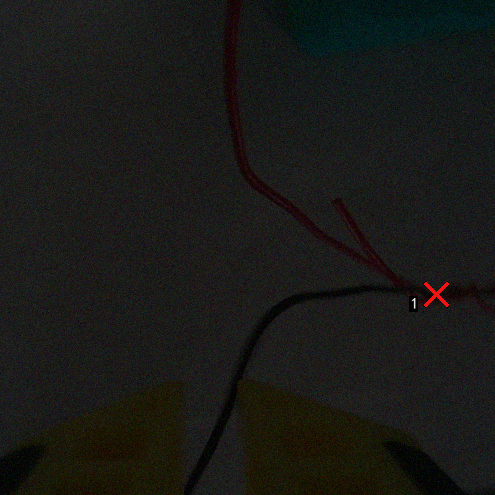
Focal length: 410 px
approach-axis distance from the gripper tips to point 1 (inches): 6.5
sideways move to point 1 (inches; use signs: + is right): 6.1
